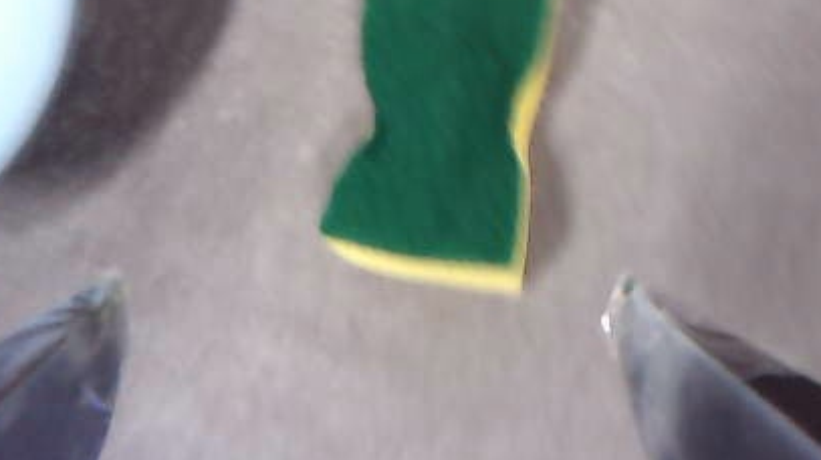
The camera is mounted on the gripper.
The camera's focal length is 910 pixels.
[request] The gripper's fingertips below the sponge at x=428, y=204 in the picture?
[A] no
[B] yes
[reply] B
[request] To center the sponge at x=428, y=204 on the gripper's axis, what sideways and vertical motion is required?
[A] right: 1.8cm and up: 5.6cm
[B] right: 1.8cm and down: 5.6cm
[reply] B
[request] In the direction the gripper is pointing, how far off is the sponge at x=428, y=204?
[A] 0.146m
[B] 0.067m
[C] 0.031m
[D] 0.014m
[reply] A
